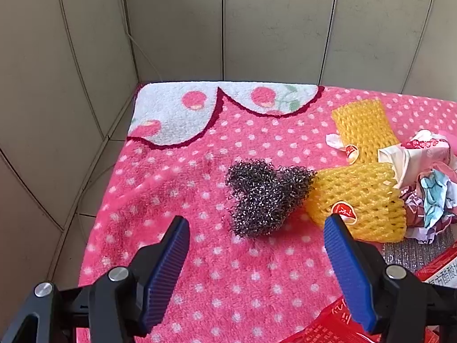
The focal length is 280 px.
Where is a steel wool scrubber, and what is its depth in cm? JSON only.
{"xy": [266, 197], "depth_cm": 18.9}
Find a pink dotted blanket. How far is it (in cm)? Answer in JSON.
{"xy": [215, 275], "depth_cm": 18.3}
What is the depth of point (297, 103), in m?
0.318
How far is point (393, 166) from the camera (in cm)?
22.2
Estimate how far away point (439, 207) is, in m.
0.156
